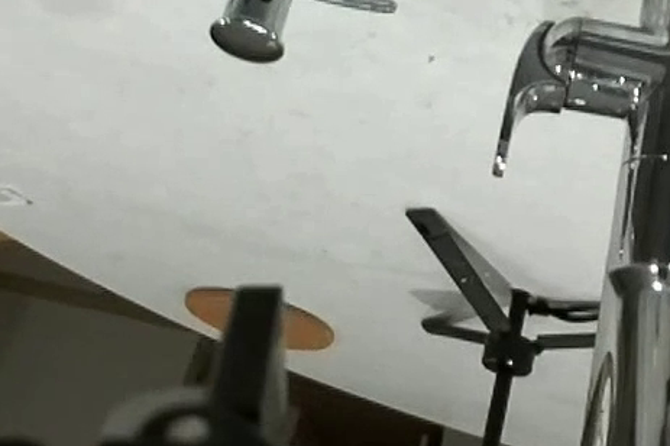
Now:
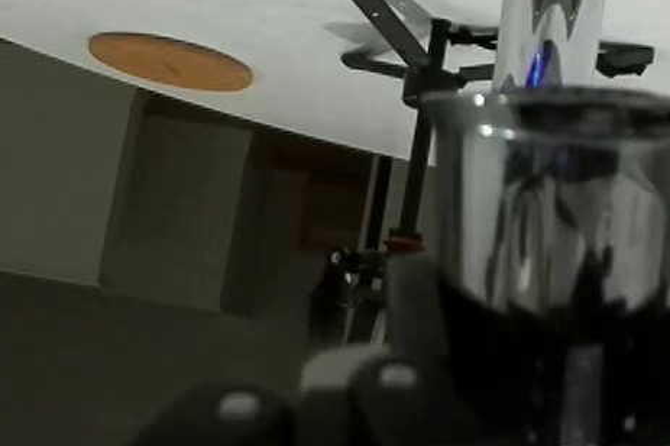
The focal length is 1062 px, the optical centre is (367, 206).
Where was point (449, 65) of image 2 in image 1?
[527, 333]
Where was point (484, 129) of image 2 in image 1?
[658, 286]
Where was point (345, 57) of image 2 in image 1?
[425, 322]
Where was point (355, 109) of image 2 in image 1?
[425, 375]
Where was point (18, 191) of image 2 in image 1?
out of view
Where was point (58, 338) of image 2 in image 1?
out of view
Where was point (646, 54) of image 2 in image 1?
out of view
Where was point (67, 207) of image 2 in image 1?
out of view
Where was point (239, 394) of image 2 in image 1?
on the gripper
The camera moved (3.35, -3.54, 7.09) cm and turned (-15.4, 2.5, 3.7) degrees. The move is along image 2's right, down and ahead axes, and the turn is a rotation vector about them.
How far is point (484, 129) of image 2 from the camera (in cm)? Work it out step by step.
In image 1: (658, 286)
Lens distortion: small
With the camera's turn undone = (658, 286) rotated by (15.4, -2.5, -3.7) degrees = (609, -19)
Parallax in y = -19 − 129 = -148 px
Pixels from centre = -19 − 206 = -225 px
Depth = (focal length × move down − pixels from centre × move ahead) / parallax = (1062 × (-3.54) − (-225) × 7.09) / (-148) = (-3759.48 − (-1595.25)) / (-148) = -2164.23 / (-148) = 14.6 cm
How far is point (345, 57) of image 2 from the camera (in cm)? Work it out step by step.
In image 1: (425, 322)
Lens distortion: small
With the camera's turn undone = (425, 322) rotated by (15.4, -2.5, -3.7) degrees = (377, 32)
Parallax in x = 377 − 345 = 32 px
Pixels from centre = 377 − 367 = 10 px
Depth = (focal length × move right − pixels from centre × move ahead) / parallax = (1062 × 3.35 − 10 × 7.09) / 32 = (3557.7 − 70.9) / 32 = 3486.8 / 32 = 109.0 cm
